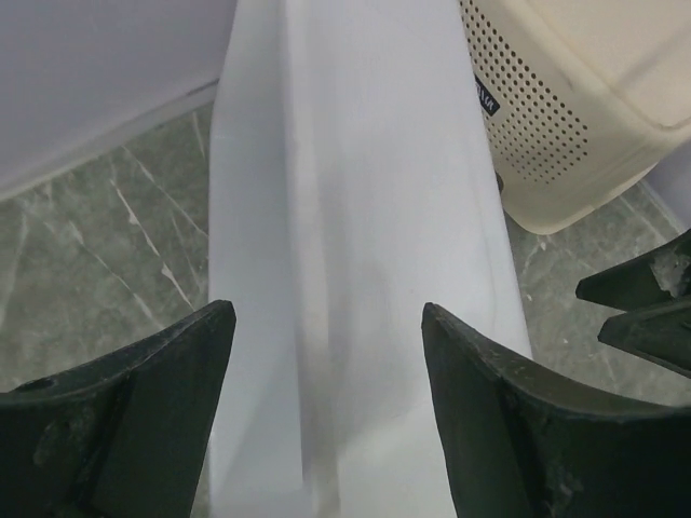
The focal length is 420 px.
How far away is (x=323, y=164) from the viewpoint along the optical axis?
0.192 m

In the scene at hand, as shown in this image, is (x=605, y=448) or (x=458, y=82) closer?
(x=605, y=448)

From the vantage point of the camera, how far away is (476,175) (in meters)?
0.239

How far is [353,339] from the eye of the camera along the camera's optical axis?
177 millimetres

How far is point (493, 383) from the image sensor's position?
0.090m

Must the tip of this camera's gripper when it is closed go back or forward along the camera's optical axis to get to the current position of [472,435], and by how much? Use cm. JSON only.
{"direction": "back", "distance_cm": 4.6}

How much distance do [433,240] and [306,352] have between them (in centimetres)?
8.8

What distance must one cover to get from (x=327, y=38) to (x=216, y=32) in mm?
322

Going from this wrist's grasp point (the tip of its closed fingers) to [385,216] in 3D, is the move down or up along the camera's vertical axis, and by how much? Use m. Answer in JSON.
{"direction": "up", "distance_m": 0.040}

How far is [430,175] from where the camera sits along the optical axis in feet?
0.729

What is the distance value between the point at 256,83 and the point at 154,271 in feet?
0.735

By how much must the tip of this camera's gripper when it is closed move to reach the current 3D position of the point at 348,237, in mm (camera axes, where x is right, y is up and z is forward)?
(0, 29, 40)

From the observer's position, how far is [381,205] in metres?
0.202

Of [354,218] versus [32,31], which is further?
[32,31]

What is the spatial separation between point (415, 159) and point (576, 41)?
0.985 ft

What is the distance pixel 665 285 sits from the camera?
0.289 metres

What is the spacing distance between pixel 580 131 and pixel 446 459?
15.84 inches

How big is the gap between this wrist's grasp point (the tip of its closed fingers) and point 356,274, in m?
0.039

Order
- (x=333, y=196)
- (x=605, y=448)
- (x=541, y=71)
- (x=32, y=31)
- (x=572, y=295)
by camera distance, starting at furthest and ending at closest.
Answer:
(x=572, y=295) → (x=541, y=71) → (x=32, y=31) → (x=333, y=196) → (x=605, y=448)

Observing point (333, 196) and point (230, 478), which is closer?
point (333, 196)

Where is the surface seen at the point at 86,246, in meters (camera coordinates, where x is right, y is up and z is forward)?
(-0.276, 0.016, 0.450)

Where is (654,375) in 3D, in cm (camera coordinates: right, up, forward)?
(38.6, -14.1, 51.9)

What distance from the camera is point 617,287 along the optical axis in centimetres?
30.1

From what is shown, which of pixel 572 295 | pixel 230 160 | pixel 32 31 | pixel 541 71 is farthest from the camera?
pixel 572 295

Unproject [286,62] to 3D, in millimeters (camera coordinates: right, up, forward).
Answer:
(-27, 93, 195)

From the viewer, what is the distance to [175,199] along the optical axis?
48.1cm

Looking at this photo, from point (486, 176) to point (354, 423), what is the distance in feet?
0.514
